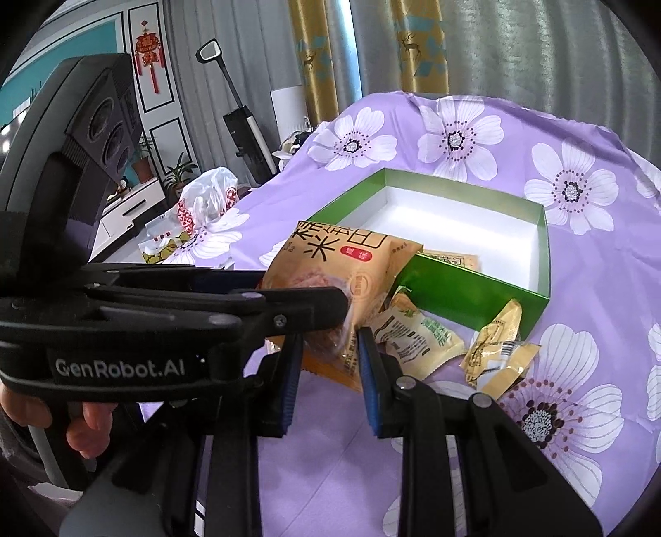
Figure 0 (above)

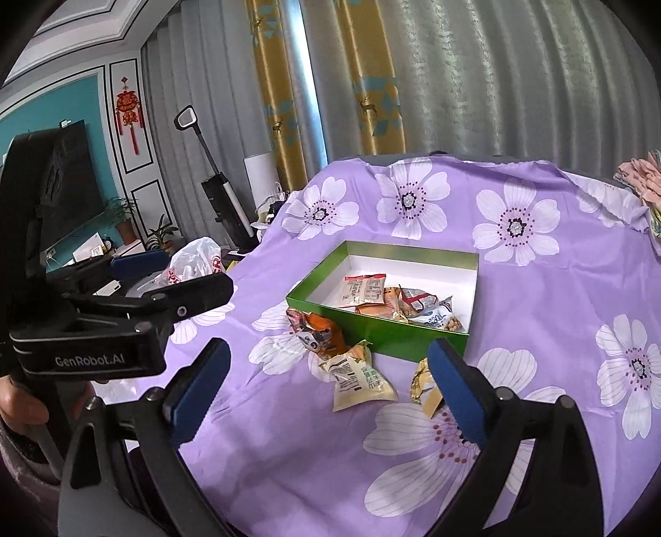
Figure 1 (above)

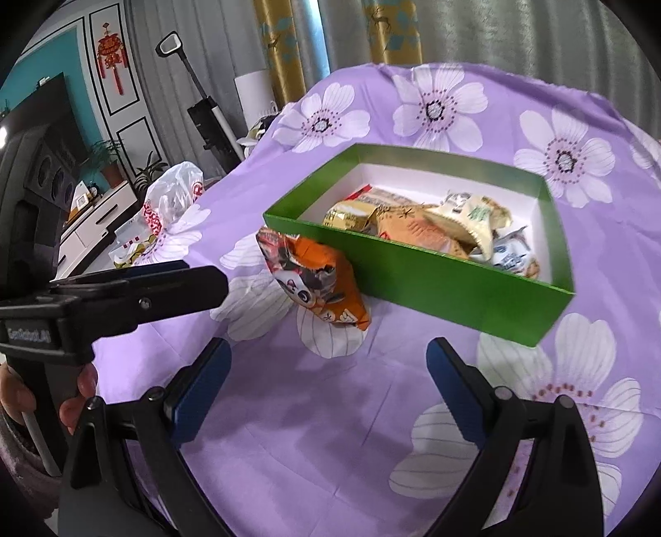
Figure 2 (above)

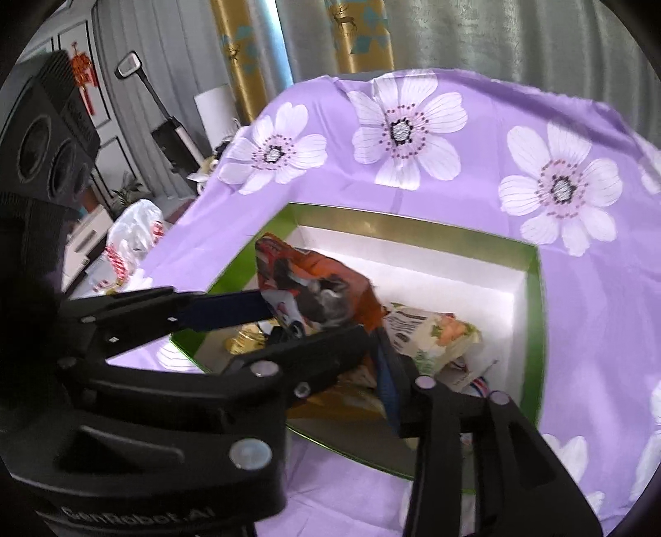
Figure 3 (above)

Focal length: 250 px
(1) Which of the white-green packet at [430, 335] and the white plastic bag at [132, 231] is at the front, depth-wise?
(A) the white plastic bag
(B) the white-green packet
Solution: B
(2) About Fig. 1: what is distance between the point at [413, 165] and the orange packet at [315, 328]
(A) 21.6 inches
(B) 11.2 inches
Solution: A
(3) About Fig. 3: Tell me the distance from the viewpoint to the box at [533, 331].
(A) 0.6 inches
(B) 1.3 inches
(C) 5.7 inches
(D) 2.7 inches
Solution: C
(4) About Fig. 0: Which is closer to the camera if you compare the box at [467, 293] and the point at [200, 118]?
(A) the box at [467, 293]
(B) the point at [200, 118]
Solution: A
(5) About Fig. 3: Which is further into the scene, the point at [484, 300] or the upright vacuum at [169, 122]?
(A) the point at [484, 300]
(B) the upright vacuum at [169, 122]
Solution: B
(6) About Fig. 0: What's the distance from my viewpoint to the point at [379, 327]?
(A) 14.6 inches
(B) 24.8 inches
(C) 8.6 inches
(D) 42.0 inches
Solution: C
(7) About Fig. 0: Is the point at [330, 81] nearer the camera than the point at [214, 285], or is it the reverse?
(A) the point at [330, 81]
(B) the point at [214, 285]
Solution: B
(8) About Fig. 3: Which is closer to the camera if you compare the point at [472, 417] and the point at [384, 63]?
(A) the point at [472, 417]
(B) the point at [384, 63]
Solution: A
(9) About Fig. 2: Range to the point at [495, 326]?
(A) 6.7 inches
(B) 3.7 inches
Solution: A
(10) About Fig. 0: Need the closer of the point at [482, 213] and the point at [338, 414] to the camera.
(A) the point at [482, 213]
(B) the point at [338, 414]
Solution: B
